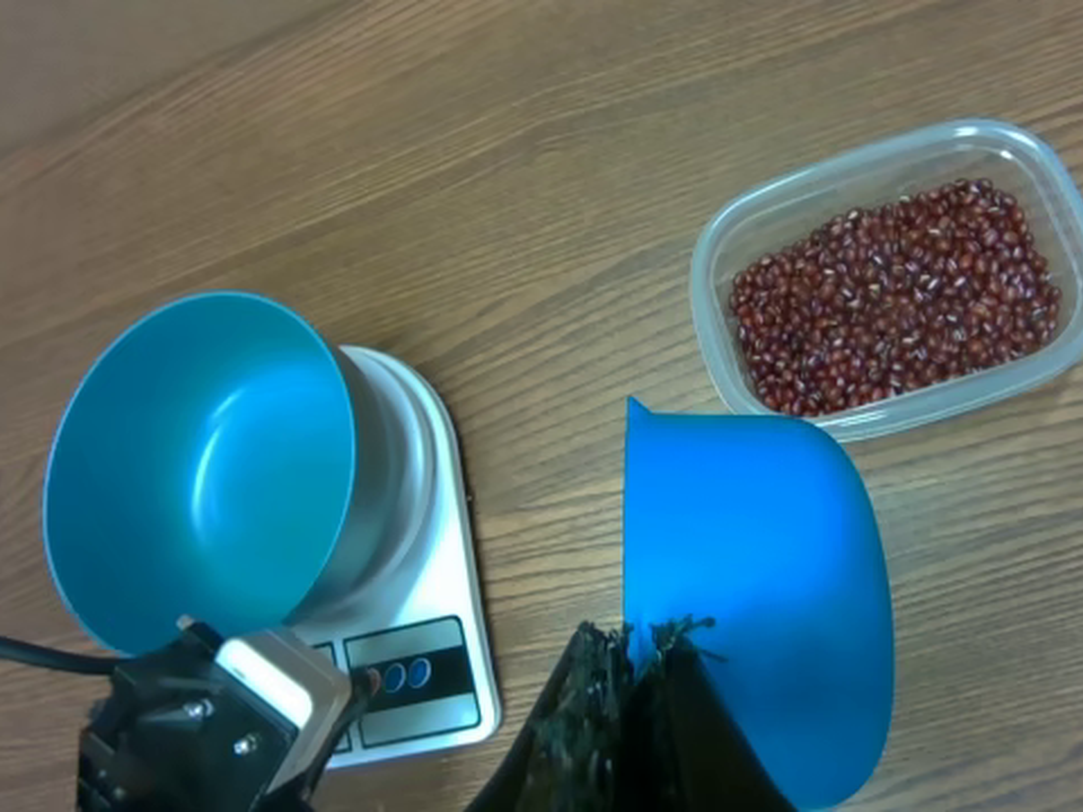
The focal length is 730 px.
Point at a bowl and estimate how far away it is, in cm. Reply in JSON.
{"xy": [222, 472], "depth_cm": 39.4}
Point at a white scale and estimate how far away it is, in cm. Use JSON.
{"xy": [402, 630], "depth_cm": 37.1}
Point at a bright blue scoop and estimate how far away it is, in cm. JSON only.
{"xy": [754, 544], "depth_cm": 10.6}
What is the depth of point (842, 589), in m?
0.105
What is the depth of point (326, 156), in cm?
47.5
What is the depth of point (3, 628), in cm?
45.6
